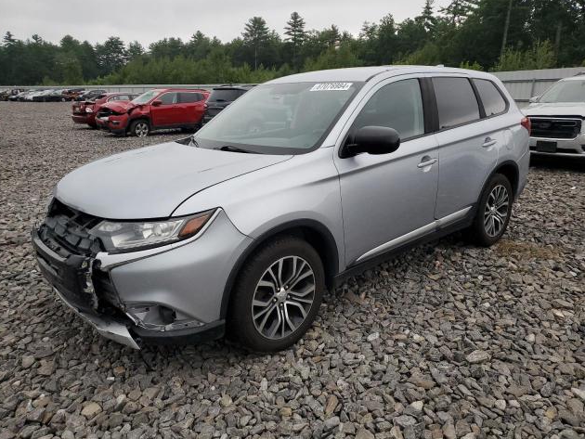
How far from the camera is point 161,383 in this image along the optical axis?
269 centimetres

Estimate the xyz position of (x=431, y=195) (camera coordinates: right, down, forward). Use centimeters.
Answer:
(113, -20, 365)

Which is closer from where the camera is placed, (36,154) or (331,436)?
(331,436)

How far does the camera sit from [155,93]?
1569 cm

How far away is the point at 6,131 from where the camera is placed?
16.6m

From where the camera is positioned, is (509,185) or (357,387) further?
(509,185)

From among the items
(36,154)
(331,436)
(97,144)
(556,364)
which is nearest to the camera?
(331,436)

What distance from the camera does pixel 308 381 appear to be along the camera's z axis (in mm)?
2695

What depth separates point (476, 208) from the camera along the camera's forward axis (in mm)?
4269

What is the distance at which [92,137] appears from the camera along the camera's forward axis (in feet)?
48.8

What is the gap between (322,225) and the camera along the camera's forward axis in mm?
2882

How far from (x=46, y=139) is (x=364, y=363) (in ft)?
47.4

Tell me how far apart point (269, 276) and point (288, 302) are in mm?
271

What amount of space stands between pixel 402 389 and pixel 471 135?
2418 millimetres

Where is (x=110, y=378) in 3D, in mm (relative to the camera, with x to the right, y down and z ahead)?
(-1111, 967, 2731)

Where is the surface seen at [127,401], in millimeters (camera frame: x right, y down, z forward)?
(-936, 1034, 2548)

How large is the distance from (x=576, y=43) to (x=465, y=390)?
60172mm

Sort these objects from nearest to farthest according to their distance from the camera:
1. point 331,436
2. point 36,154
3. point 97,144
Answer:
point 331,436
point 36,154
point 97,144

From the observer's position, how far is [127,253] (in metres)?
2.34

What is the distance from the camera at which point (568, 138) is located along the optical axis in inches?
313

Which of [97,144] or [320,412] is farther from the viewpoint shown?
[97,144]

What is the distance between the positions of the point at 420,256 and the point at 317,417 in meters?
2.41

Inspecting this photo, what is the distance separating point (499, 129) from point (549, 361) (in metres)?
2.33
